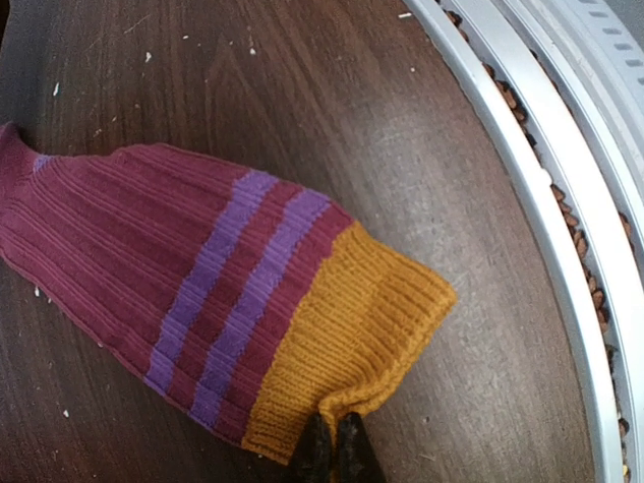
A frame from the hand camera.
Camera-to-spot at (325, 420) range? A rough figure will do. Write numbers in words.
Answer: three inches
Q: distance between the spot at (325, 420) and the spot at (86, 258)? A rough figure will do. Write numbers in words.
Answer: four inches
Estimate the real-world distance between the spot at (109, 410) and the spot at (411, 368). A rough figure will do. Write numbers in words.
Answer: five inches
Tell me if the spot at (86, 258) is beyond 7 inches from the camera. Yes or no?
Answer: no
Tell me how far into the scene the spot at (501, 436) sits, measured from the camera. A rough figure will do. Write numbers in words.
Answer: four inches
Would you say the spot at (157, 26) sits under 3 inches away from the camera? Yes or no?
Answer: no
Find the distance between the spot at (592, 135) and the camera. A rough figure will do. Write numbers in words.
Answer: four inches
